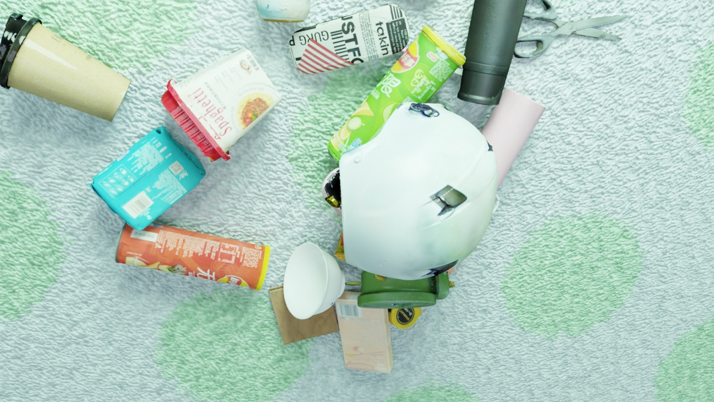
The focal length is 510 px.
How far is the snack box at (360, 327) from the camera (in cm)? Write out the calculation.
Endpoints: (356, 292), (368, 371)
Real size ≈ 13.9 cm
Apparent size = √((368 − 356)² + (371 − 292)²) = 80 px
Distance from the camera = focal length × real size ÷ apparent size = 510 × 13.9 ÷ 80 = 88.6 cm
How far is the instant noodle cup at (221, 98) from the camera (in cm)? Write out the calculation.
Endpoints: (185, 132), (263, 70)
Real size ≈ 13.1 cm
Apparent size = √((263 − 185)² + (132 − 70)²) = 100 px
Distance from the camera = focal length × real size ÷ apparent size = 510 × 13.1 ÷ 100 = 66.8 cm
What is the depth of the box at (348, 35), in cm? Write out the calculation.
Endpoints: (292, 55), (407, 23)
Real size ≈ 15.7 cm
Apparent size = √((407 − 292)² + (55 − 23)²) = 119 px
Distance from the camera = focal length × real size ÷ apparent size = 510 × 15.7 ÷ 119 = 67.3 cm
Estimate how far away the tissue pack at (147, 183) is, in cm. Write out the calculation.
Endpoints: (111, 210), (186, 148)
Real size ≈ 13.6 cm
Apparent size = √((186 − 111)² + (210 − 148)²) = 97 px
Distance from the camera = focal length × real size ÷ apparent size = 510 × 13.6 ÷ 97 = 71.5 cm
